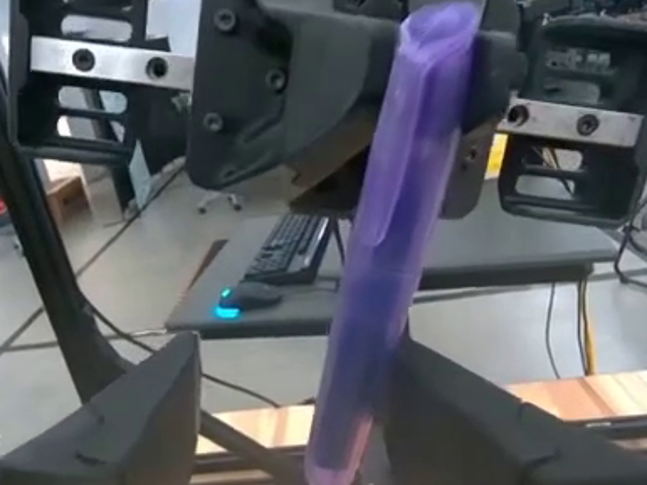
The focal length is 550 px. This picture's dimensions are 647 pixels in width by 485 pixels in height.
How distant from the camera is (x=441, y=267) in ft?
2.999

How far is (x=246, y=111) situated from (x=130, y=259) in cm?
435.9

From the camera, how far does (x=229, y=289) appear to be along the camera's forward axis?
108.4cm

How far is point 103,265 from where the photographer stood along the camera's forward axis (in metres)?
4.148

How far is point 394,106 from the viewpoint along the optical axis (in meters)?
0.081

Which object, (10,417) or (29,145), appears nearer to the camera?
(29,145)

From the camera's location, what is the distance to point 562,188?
7.24 inches

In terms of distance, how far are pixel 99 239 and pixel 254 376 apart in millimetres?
3011

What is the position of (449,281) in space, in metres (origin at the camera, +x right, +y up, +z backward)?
(0.199, -0.063, -0.919)

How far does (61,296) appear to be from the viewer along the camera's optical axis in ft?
1.886

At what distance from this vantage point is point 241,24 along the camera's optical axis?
13.5 cm

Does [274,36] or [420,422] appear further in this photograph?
[274,36]

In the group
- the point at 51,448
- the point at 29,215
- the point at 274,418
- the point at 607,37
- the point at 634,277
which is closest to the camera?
the point at 51,448

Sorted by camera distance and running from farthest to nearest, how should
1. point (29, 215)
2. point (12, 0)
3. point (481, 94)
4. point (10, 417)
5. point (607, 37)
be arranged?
1. point (10, 417)
2. point (29, 215)
3. point (607, 37)
4. point (12, 0)
5. point (481, 94)

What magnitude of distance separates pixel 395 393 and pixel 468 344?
2.469 m

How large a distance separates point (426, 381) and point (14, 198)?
0.570m

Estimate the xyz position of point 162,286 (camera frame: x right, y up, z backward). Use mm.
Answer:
(-1100, -296, -3588)

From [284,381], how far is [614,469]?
237.4 centimetres

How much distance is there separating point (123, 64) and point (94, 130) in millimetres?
25

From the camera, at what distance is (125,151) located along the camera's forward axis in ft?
0.525

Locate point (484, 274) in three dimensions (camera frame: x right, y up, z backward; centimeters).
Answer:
(25.0, -5.1, -90.7)

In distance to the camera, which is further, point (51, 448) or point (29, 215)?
point (29, 215)

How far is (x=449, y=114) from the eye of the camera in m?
0.082
